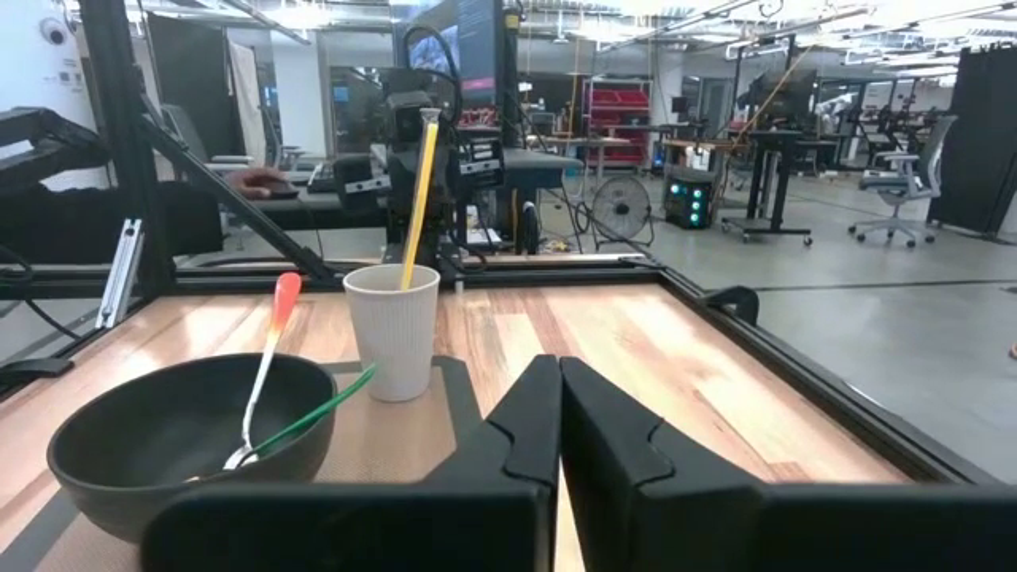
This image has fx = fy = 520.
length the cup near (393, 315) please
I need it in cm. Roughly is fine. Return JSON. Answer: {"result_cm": 12}
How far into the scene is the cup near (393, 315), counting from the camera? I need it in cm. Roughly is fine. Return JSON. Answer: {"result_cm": 42}
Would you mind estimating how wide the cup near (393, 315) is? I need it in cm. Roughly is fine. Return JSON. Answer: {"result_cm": 6}
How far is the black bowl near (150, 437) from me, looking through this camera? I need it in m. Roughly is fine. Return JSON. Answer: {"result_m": 0.33}
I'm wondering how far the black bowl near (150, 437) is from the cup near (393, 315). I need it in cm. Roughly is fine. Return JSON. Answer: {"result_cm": 18}
